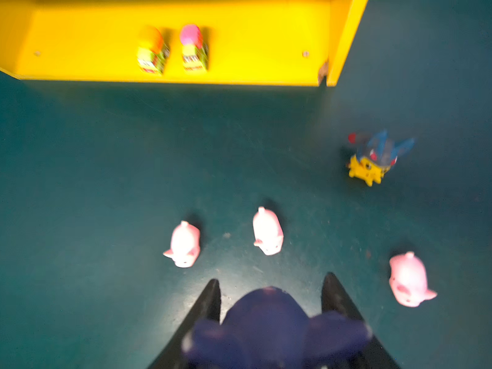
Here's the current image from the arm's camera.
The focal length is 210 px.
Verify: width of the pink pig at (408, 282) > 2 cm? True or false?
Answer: True.
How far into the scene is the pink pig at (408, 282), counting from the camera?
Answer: Approximately 209 mm.
